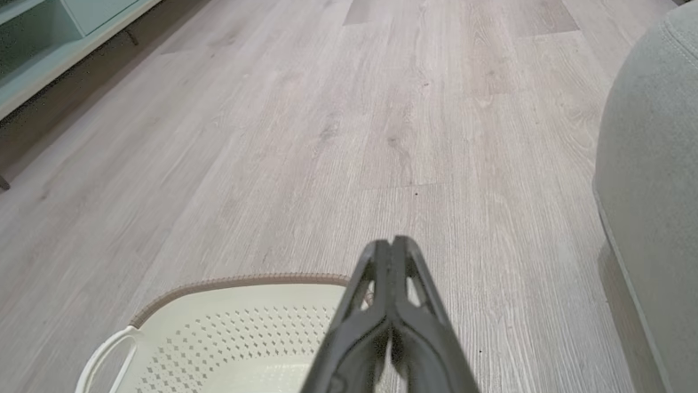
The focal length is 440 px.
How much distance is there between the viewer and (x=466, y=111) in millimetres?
997

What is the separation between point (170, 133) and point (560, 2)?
126.1 centimetres

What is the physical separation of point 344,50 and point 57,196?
0.90 metres

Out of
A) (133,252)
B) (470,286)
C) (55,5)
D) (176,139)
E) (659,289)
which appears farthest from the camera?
(55,5)

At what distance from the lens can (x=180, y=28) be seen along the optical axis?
2084 millimetres

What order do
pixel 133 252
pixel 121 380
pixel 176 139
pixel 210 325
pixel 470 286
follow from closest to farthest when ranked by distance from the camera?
pixel 121 380, pixel 210 325, pixel 470 286, pixel 133 252, pixel 176 139

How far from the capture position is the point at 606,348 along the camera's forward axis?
20.56 inches

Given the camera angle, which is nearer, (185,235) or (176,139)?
(185,235)

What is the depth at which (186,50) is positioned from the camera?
71.31 inches

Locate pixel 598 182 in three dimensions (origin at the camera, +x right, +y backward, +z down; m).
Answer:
(0.315, -0.534, -0.016)

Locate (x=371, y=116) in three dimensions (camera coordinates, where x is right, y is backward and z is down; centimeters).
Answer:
(5.8, -108.5, -19.5)

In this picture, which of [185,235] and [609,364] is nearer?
[609,364]

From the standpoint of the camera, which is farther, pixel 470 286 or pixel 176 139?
pixel 176 139

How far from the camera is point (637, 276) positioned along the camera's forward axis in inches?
17.00

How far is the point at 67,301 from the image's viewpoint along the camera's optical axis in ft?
2.77

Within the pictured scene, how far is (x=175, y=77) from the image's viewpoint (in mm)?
1594

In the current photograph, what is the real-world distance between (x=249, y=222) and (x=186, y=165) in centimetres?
33.0

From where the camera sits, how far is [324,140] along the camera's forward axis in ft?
3.44

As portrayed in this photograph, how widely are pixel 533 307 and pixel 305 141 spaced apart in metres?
0.65

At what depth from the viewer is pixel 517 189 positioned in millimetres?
768

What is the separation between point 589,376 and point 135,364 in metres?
0.52

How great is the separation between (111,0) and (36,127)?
1.666 ft

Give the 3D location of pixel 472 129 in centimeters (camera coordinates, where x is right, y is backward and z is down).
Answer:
(27.0, -94.0, -14.3)
